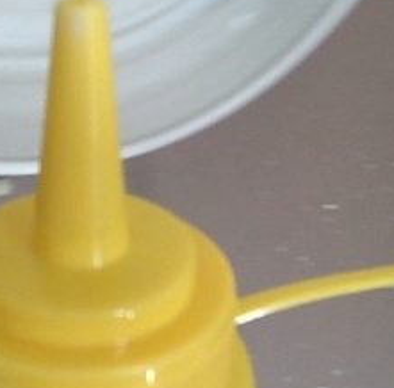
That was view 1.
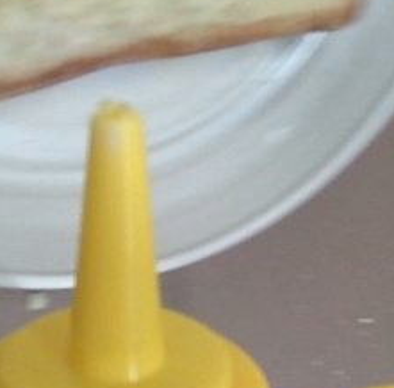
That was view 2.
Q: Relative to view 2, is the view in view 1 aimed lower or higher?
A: lower
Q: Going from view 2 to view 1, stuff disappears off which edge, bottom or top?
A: top
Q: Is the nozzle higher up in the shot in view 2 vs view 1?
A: no
